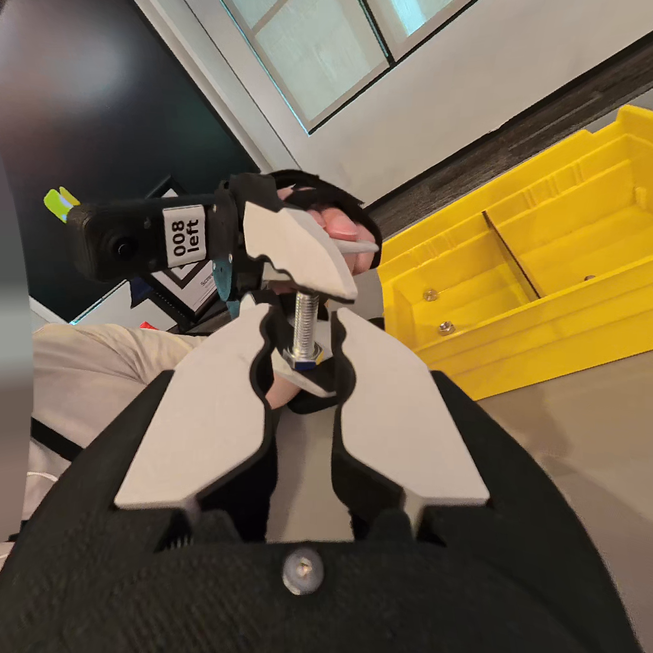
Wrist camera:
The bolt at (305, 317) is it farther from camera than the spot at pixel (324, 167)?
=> No
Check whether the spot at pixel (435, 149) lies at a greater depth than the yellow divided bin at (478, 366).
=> Yes
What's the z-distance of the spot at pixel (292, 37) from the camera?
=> Somewhere near 2.30 meters.
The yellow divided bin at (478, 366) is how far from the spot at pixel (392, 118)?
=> My estimate is 2.66 meters.
